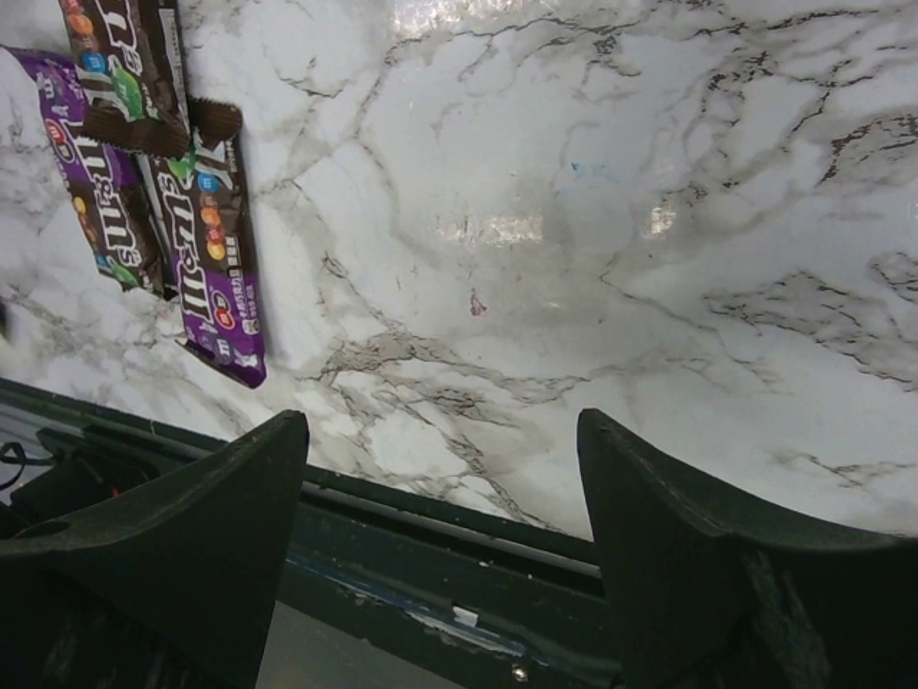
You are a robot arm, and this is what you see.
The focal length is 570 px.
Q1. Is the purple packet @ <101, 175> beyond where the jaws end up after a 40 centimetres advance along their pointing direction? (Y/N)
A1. N

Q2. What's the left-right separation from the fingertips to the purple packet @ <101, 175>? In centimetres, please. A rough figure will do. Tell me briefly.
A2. For the purple packet @ <101, 175>: 17 centimetres left.

